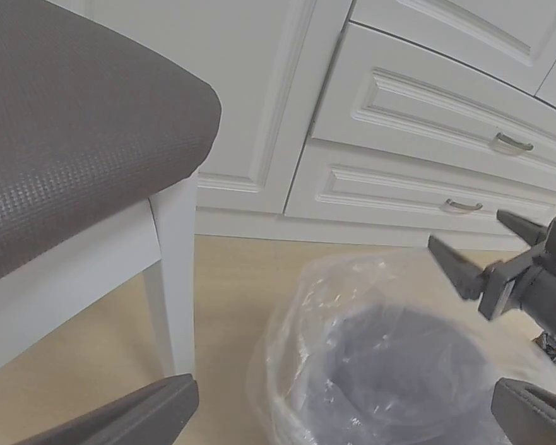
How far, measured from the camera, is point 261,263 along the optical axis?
0.644m

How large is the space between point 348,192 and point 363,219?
0.086 metres

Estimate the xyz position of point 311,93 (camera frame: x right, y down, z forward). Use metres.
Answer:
(0.045, -0.189, 0.458)

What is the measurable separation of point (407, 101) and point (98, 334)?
1.961 feet

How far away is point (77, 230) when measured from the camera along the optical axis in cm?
10.1

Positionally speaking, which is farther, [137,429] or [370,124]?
[370,124]

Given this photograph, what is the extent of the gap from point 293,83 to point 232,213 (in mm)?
277

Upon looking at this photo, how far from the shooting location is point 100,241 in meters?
0.142

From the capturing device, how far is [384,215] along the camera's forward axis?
2.157 feet

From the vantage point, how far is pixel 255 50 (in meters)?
0.411

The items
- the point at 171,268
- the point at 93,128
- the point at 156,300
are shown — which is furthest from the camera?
the point at 156,300

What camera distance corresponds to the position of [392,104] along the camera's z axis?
0.462 metres

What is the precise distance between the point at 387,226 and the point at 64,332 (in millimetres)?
645

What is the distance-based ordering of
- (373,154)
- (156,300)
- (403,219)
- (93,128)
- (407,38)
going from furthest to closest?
(403,219) → (373,154) → (407,38) → (156,300) → (93,128)

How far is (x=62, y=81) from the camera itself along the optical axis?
11.8cm

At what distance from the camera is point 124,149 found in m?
0.103

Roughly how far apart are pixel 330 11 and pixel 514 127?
40.6cm

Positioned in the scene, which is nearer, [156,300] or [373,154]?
[156,300]

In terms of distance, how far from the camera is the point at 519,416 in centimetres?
6.4

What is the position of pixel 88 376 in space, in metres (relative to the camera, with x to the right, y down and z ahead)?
(-0.282, 0.218, 0.425)

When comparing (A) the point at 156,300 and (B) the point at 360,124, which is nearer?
(A) the point at 156,300

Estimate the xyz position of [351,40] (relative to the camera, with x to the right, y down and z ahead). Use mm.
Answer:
(90, -244, 395)

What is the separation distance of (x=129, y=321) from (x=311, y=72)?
0.469 m
